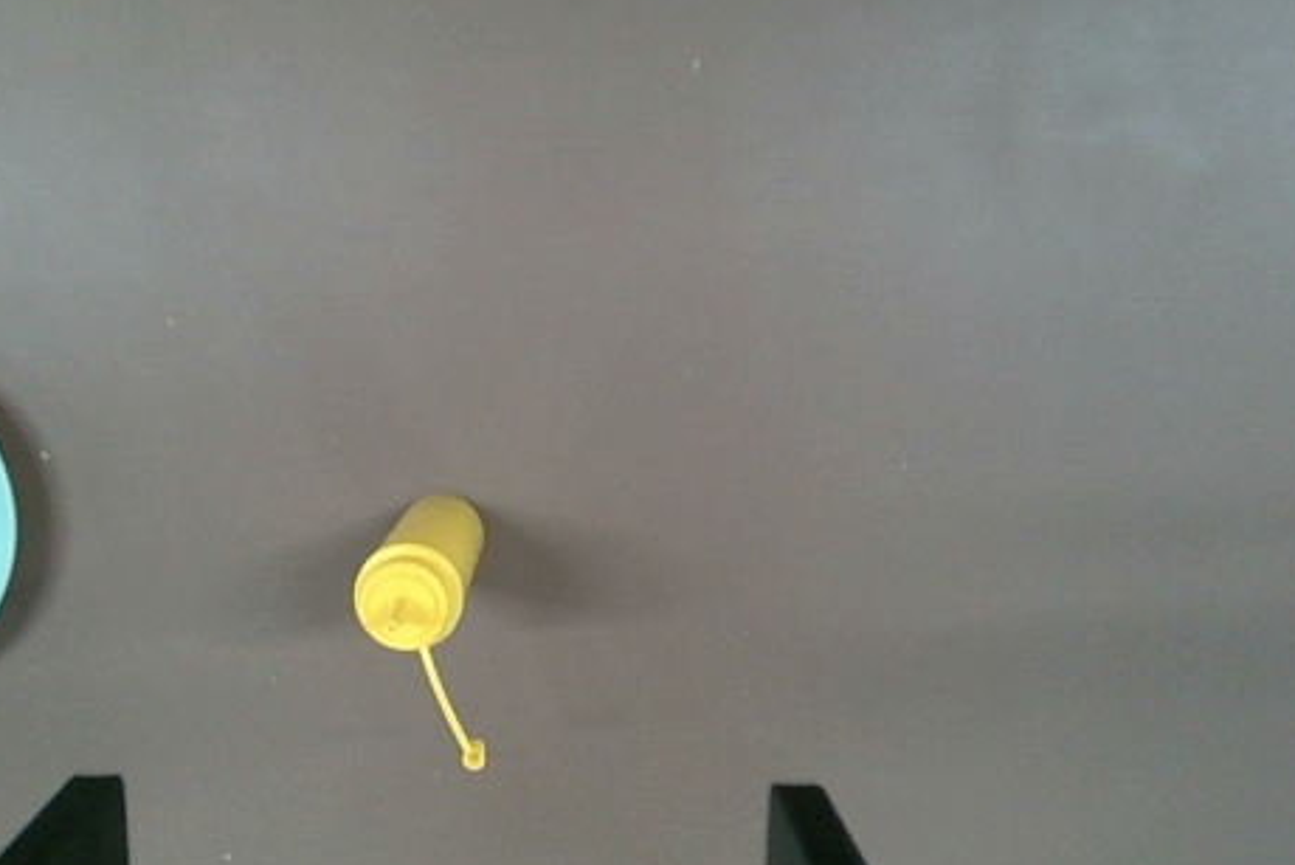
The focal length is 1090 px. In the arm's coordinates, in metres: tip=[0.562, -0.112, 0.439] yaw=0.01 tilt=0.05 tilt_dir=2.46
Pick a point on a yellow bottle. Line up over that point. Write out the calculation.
Yellow bottle: pixel (415, 581)
Going straight down, the gripper lands at: (535, 451)
Offset right in the picture ≈ -0.047 m
Offset up in the picture ≈ -0.037 m
Picture right, in the arm's axes = (cos(yaw), sin(yaw)) = (cos(0.01), sin(0.01)) = (1.000, 0.010)
Picture up, in the arm's axes = (-sin(yaw), cos(yaw)) = (-0.010, 1.000)
Move = offset right × picture right + offset up × picture up = -0.047 × (1.000, 0.010) + (-0.037) × (-0.010, 1.000) = (-0.047, -0.037) m
Goal = tip + move = (0.562, -0.112) + (-0.047, -0.037) = (0.515, -0.149) m
Distance to move = √((-0.047)² + (-0.037)²) = 0.060 m
Lined up already (within 0.02 m)? 0.060 ≥ 0.02, so no
